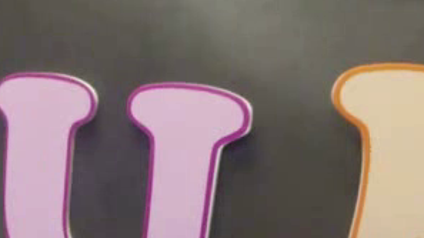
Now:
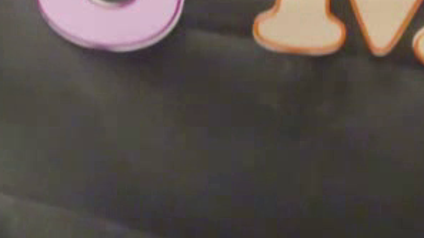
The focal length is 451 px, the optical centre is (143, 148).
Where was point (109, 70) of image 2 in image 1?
out of view
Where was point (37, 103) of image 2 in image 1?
out of view
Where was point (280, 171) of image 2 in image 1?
out of view
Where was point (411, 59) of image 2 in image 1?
out of view
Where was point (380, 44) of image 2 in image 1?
out of view
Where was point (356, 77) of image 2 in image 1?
out of view
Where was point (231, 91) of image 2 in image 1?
out of view
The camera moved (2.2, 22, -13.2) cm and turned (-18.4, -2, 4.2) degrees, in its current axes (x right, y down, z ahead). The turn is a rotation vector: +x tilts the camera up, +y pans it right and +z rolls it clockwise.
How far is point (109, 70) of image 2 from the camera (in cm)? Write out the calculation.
Same point in image 1: out of view, so can't triangulate
Depth by eye ≈ 64.3 cm
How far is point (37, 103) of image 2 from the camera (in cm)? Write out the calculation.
Same point in image 1: out of view, so can't triangulate
Depth by eye ≈ 70.0 cm
